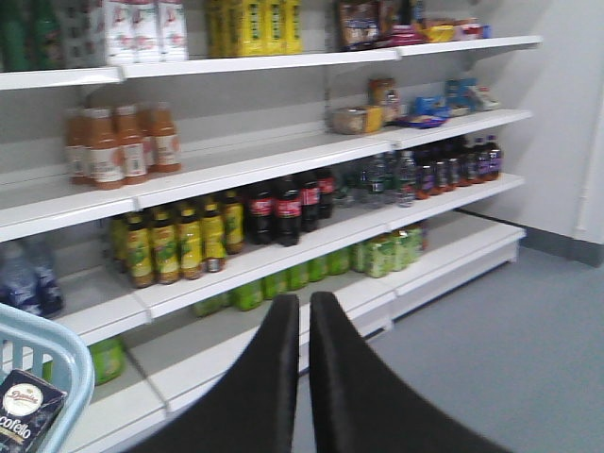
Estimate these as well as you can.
Seen from the camera, point [157, 359] lies at a depth of one hundred thirty-six centimetres.
Seen from the camera, point [571, 75] lies at a depth of two hundred eleven centimetres.
In camera coordinates, point [497, 69] has a depth of two hundred thirty-seven centimetres.
Of point [443, 341] and point [276, 51], the lower depth value goes to point [276, 51].
Of point [413, 96] and point [51, 388], the shallower in depth is point [51, 388].
